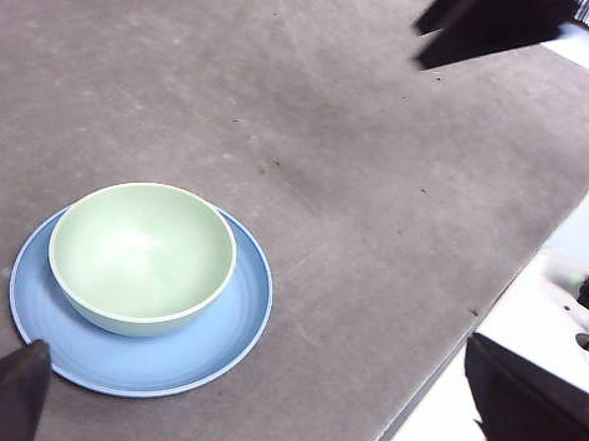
The blue plate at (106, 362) lies to the gripper's left.
The green bowl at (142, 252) lies to the gripper's left.
Depth-wise, along the approach, the blue plate lies in front of the fingers by 24.6 cm.
